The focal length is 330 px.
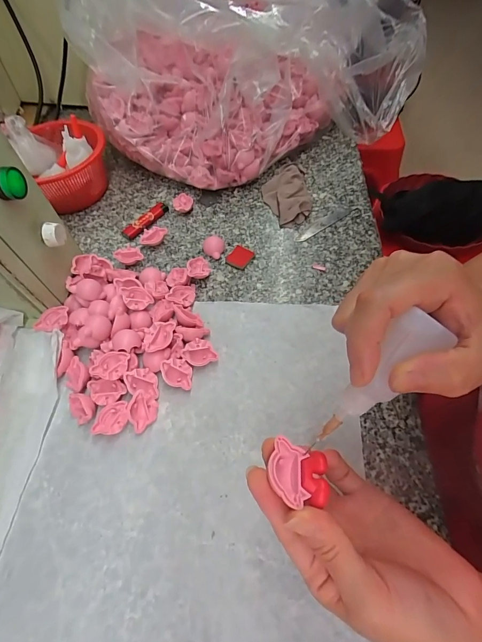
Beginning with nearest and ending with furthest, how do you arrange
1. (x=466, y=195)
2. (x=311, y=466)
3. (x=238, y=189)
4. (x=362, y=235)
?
1. (x=311, y=466)
2. (x=362, y=235)
3. (x=238, y=189)
4. (x=466, y=195)

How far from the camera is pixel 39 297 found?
0.349 meters

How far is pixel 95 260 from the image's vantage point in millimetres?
408

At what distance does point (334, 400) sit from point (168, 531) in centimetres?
18.5

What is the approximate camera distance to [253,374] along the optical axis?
0.339 meters

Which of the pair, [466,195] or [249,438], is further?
[466,195]

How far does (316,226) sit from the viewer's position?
1.473ft

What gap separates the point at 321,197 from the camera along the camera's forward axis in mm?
480

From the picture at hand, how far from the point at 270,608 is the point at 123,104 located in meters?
0.583

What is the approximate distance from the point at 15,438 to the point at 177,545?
7.04 inches

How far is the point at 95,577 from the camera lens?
25.8cm

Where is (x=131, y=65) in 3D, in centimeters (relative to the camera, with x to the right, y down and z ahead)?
(-14.5, -33.9, 43.7)

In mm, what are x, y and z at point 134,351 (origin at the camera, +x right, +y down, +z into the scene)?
(-109, 31, 337)

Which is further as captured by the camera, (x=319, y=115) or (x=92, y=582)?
(x=319, y=115)

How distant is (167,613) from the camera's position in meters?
0.242

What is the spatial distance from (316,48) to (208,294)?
1.244ft

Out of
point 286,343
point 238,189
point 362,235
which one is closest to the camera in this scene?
point 286,343

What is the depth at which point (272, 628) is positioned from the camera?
23.5 cm

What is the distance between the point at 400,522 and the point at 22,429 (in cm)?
32.3

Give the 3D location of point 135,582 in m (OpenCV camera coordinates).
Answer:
(-0.081, 0.202, 0.254)

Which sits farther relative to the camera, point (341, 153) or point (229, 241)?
point (341, 153)

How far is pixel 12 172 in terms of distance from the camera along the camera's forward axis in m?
0.295

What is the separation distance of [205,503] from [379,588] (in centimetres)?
15.7
